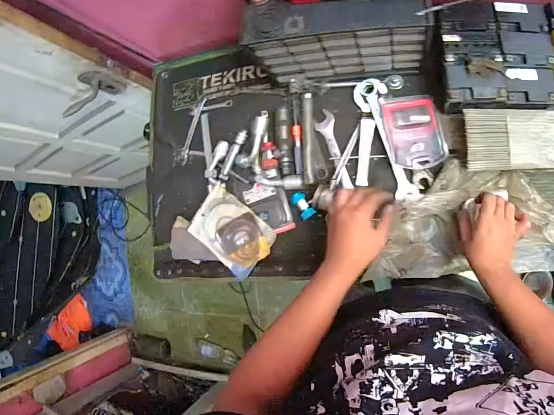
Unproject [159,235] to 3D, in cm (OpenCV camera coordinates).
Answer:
(-28.3, 6.2, 80.0)

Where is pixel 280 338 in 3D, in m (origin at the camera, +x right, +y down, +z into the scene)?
(-0.002, 0.174, 0.452)

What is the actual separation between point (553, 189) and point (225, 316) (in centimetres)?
142.2

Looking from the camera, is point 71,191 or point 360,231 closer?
point 360,231

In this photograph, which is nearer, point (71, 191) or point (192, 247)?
point (192, 247)

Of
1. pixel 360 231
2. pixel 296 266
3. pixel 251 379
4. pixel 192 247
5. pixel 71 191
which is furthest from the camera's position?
pixel 71 191

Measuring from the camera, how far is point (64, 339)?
5.817ft

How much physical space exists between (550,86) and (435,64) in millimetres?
230

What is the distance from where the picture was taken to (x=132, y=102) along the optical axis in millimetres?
884

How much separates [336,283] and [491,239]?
0.824 feet

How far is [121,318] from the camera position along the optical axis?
176.2cm

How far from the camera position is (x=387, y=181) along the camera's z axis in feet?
2.109

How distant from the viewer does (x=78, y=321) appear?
5.759 feet

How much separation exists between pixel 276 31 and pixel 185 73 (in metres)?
0.353

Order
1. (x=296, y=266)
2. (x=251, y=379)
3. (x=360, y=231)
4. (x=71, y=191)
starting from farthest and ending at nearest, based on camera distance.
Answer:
1. (x=71, y=191)
2. (x=296, y=266)
3. (x=360, y=231)
4. (x=251, y=379)

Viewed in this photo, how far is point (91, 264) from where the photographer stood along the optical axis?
5.751 ft

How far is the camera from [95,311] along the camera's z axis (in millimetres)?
1780

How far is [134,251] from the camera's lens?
5.736 ft

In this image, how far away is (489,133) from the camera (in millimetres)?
521

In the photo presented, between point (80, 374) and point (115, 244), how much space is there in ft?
2.411

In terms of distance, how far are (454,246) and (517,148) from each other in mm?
221

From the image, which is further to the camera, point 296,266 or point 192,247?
point 192,247

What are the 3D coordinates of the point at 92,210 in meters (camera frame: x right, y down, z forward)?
(-1.061, 0.006, 1.803)
